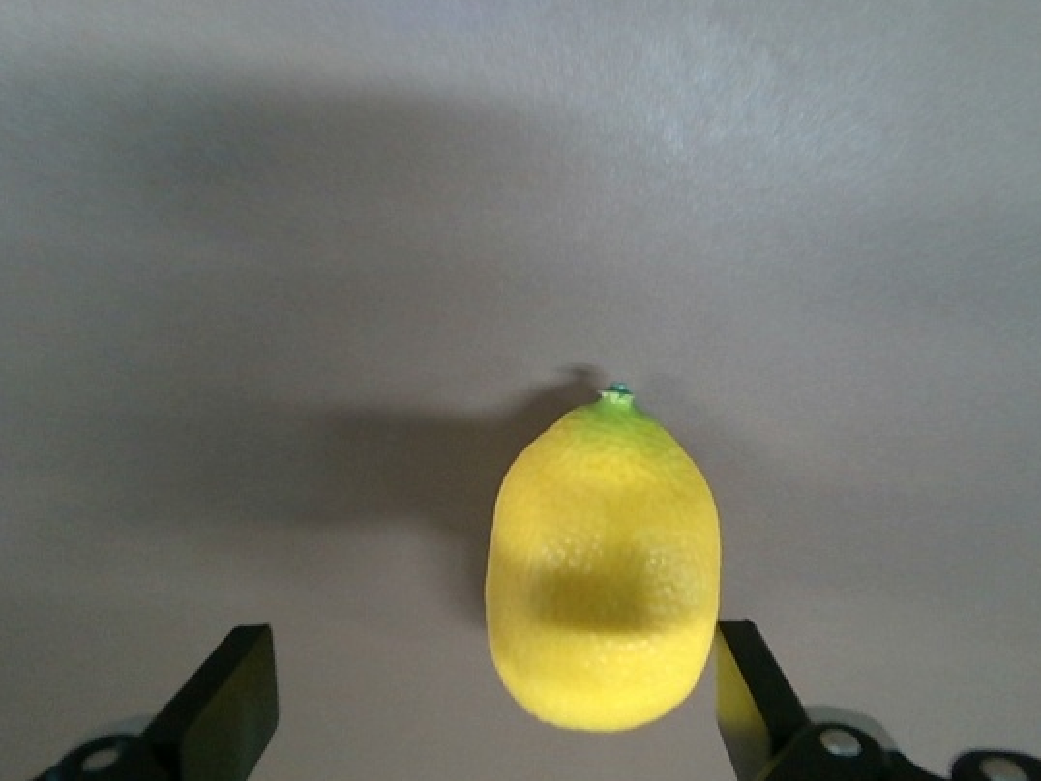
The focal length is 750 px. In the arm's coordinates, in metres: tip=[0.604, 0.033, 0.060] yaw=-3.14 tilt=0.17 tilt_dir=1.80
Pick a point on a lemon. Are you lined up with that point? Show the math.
Lemon: pixel (604, 536)
Going straight down, the gripper lands at: (498, 580)
Error right in the image ≈ 0.025 m
Error up in the image ≈ 0.015 m
Image right, in the arm's axes = (cos(yaw), sin(yaw)) = (cos(-3.14), sin(-3.14)) = (-1.000, -0.002)
Image up, in the arm's axes = (-sin(yaw), cos(yaw)) = (0.002, -1.000)
Move = error right × image right + error up × image up = 0.025 × (-1.000, -0.002) + 0.015 × (0.002, -1.000) = (-0.025, -0.015) m
Goal = tip + move = (0.604, 0.033) + (-0.025, -0.015) = (0.579, 0.018) m
Distance to move = √((-0.025)² + (-0.015)²) = 0.029 m
Lined up (within 0.02 m)? 0.029 ≥ 0.02, so no
